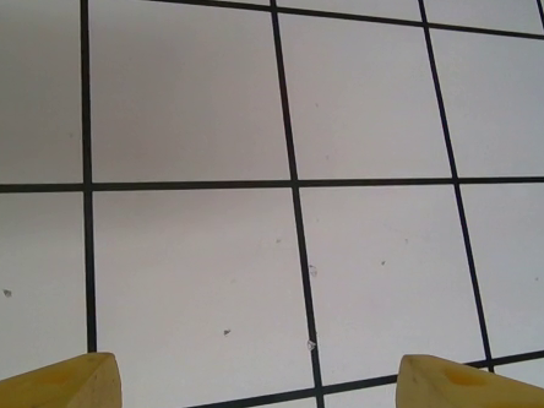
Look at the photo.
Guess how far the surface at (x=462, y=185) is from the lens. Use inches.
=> Maybe 11.1 inches.
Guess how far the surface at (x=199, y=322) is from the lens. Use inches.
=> Maybe 8.5 inches.
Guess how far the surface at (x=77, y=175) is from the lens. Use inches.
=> Maybe 8.3 inches.
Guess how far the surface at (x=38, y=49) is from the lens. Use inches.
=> Maybe 8.6 inches.
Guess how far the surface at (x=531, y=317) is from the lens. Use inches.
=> Maybe 10.9 inches.
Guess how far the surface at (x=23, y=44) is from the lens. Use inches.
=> Maybe 8.5 inches.
